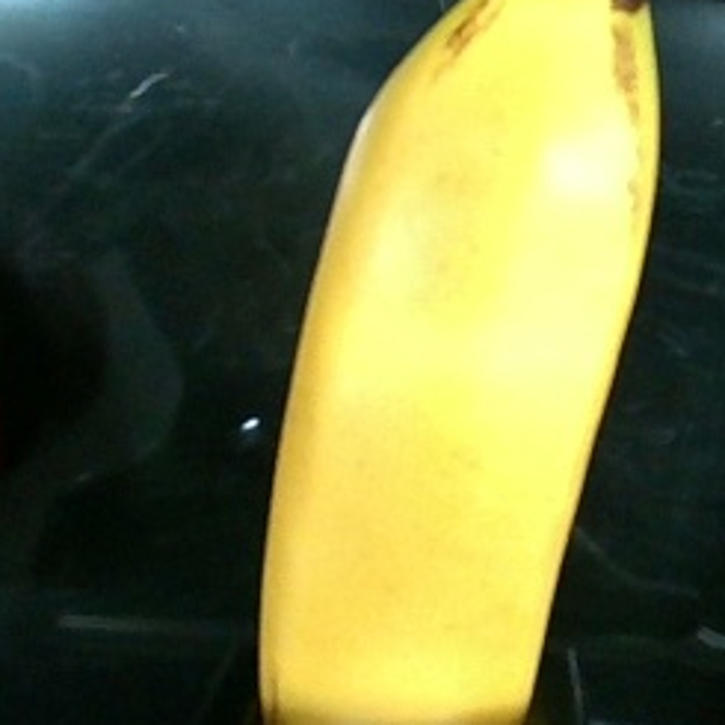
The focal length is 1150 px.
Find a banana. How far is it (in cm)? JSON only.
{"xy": [492, 214], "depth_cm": 12.2}
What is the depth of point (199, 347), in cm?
23.6
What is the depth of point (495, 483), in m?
0.129
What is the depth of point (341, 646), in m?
0.135
